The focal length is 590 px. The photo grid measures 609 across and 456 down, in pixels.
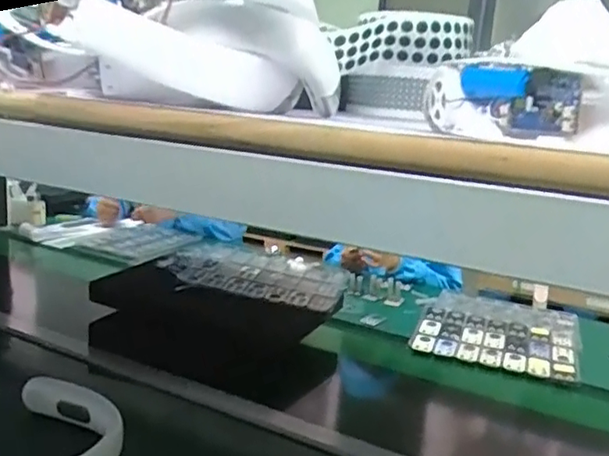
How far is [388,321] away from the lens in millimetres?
1391

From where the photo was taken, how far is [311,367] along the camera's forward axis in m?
1.409

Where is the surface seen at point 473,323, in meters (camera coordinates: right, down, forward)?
(0.393, 0.223, 1.378)

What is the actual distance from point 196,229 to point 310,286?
661mm

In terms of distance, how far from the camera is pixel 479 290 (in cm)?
168.6

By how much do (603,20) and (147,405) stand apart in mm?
1050

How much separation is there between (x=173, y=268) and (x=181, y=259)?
1.43 inches

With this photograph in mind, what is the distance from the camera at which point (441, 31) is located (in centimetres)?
99.7

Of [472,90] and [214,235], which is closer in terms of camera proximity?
[472,90]

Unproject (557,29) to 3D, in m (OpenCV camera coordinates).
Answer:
(0.336, -0.265, 0.788)

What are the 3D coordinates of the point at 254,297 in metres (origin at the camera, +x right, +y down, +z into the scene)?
(-0.101, 0.142, 1.207)

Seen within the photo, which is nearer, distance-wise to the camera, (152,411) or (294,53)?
(294,53)

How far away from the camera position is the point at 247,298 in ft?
3.989

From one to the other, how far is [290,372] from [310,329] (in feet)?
0.574

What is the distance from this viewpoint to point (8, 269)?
1.778 meters

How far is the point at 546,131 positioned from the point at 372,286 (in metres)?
1.257

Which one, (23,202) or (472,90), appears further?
(23,202)

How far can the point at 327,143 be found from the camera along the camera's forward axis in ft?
1.021

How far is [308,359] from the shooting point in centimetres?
139.8

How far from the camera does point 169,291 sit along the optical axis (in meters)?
1.220

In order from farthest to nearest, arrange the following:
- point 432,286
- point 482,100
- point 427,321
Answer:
1. point 432,286
2. point 427,321
3. point 482,100

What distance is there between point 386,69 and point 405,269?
802 mm

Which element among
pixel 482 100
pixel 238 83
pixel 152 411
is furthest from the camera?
pixel 152 411
